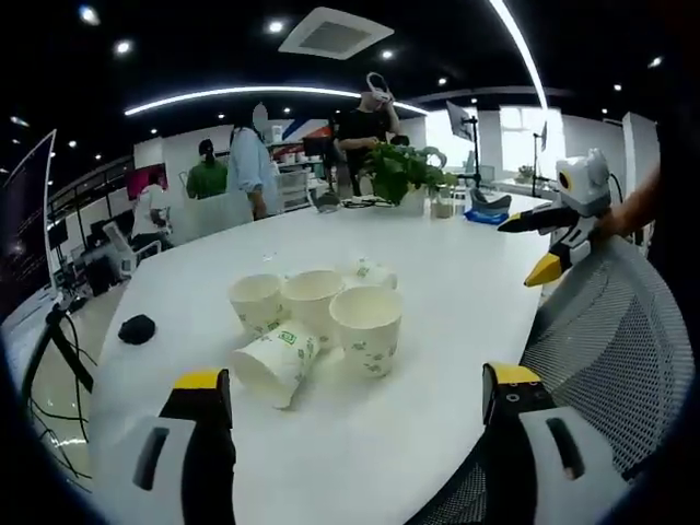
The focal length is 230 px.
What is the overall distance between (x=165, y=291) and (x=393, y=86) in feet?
18.014

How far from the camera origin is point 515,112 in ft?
11.759

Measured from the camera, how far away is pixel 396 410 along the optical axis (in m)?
0.184

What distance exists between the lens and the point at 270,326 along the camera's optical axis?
256 mm

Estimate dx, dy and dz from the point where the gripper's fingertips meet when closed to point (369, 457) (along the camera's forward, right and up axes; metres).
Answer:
(0.016, 0.014, -0.112)

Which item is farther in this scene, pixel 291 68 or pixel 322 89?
pixel 322 89

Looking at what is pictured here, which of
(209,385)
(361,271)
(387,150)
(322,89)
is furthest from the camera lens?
(322,89)

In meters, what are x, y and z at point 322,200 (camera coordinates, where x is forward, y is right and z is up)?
(1.077, -0.160, 0.293)

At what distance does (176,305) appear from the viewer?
38.1cm

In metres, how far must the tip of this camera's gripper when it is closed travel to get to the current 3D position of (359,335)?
0.065

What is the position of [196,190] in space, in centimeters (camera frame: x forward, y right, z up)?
(187.2, -161.9, 72.3)

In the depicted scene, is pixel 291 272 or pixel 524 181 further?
pixel 524 181

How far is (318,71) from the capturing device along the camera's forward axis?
3091mm

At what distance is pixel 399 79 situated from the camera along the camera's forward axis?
365.3 cm

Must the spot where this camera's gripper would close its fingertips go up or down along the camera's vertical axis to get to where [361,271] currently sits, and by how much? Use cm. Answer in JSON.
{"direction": "up", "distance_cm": 3.6}

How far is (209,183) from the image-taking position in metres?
1.915

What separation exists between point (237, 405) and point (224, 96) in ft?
16.533

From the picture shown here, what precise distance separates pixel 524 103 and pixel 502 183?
287.1 cm

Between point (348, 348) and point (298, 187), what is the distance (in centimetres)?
314.0

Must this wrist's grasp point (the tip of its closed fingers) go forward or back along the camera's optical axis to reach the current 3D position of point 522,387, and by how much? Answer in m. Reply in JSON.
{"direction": "back", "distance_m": 0.058}

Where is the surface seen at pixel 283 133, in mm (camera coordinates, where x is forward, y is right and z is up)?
(5142, -1852, 3310)

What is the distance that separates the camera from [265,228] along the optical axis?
937mm

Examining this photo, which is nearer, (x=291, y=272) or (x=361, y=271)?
(x=361, y=271)

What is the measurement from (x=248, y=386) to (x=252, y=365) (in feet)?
0.160

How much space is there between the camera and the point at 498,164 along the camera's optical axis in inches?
174.63

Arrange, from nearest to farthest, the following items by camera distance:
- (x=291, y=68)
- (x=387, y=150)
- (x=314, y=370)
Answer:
(x=314, y=370) < (x=387, y=150) < (x=291, y=68)

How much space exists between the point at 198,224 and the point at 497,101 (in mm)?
6203
